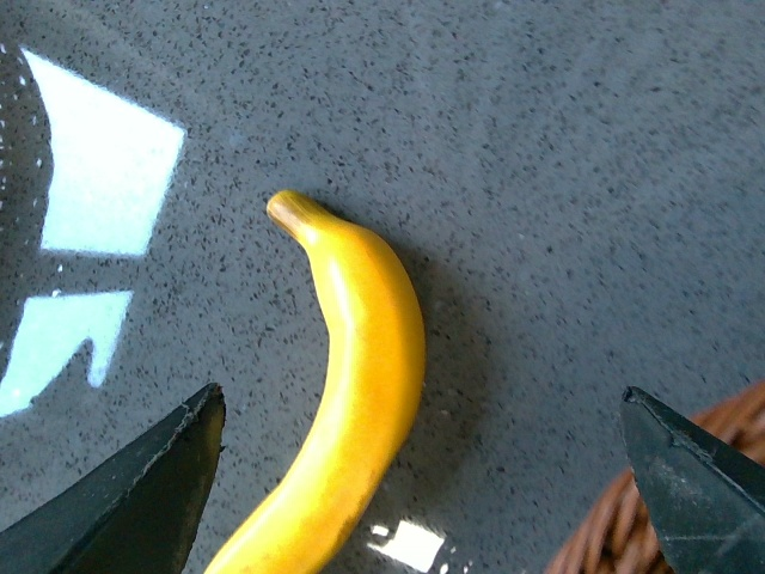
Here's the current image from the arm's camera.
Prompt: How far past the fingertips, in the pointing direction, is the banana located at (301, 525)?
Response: 3.0 cm

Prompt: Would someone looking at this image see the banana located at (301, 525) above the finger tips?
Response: No

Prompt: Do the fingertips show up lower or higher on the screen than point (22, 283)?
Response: Lower

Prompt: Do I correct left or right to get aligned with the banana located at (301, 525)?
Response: Left

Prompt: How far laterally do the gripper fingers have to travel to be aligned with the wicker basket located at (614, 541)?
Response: Right: 5.6 cm

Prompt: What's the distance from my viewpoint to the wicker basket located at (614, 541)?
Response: 13.0 cm

